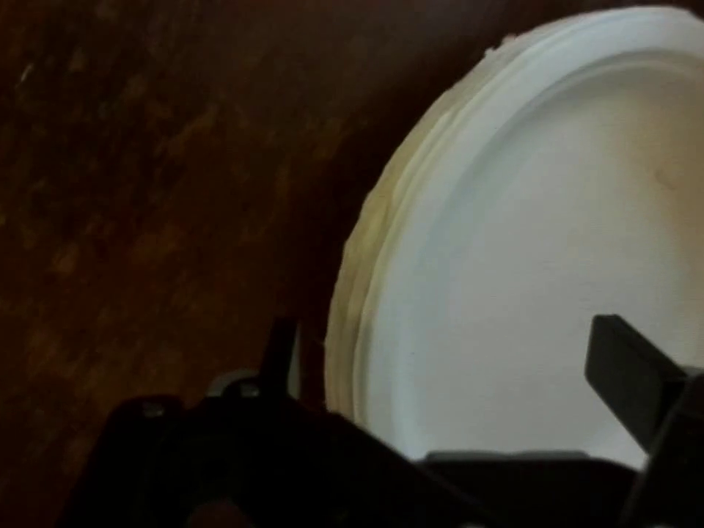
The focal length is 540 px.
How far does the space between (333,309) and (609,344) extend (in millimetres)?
91

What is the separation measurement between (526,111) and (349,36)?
0.222ft

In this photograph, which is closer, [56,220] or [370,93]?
[56,220]

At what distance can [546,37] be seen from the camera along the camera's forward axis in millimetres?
186

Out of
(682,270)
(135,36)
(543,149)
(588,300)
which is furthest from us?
(682,270)

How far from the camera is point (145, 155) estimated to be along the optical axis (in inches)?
6.66

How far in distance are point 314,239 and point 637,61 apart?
5.53 inches

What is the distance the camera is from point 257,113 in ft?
0.597

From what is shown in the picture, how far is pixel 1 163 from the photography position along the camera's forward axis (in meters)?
0.152

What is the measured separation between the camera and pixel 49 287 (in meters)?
0.167

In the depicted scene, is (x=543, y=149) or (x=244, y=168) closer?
(x=244, y=168)

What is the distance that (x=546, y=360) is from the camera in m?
0.261

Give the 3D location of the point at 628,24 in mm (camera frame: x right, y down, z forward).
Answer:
(99, -86, 195)

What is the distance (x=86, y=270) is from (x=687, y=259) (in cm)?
28.2

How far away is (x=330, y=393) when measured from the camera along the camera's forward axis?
201 millimetres

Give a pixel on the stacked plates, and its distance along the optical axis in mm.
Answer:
[556, 242], 241 mm

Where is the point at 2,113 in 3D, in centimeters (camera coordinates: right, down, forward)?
(-9.7, -4.2, 14.9)

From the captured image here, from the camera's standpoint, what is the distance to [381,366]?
7.51 inches
